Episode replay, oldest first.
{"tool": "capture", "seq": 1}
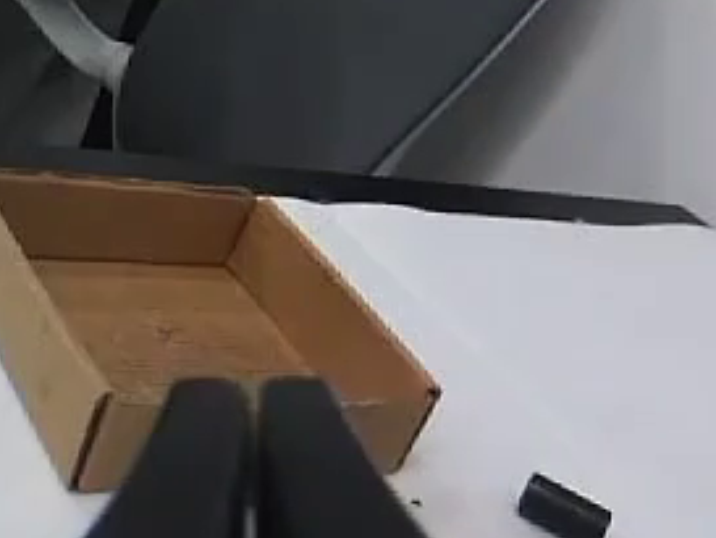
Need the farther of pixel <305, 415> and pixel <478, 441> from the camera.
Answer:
Pixel <478, 441>.
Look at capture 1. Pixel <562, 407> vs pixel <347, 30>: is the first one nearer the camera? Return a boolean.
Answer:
True
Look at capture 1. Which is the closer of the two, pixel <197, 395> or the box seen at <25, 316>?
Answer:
Pixel <197, 395>.
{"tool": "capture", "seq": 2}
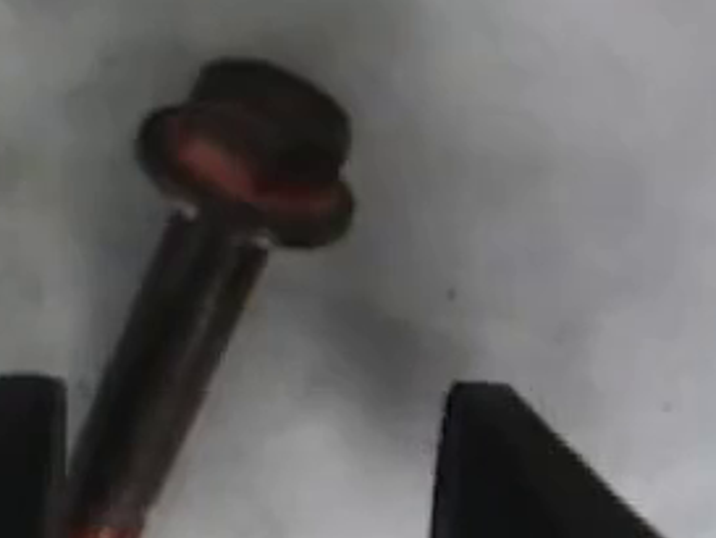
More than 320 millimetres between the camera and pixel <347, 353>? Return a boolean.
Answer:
False
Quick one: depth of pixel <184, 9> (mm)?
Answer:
119 millimetres.
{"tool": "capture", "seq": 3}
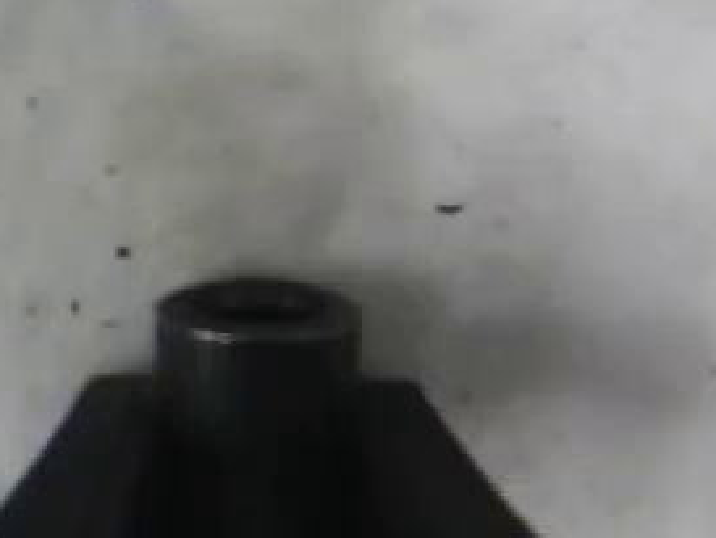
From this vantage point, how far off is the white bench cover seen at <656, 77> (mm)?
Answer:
120 millimetres.
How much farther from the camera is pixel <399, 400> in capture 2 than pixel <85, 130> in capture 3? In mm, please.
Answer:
20 millimetres.
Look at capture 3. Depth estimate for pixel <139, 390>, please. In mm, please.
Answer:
112 millimetres.
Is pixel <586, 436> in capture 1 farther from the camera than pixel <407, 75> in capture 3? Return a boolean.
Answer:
True
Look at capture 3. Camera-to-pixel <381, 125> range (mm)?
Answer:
119 millimetres.
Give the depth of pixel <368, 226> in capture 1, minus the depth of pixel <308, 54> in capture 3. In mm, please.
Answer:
628 millimetres.
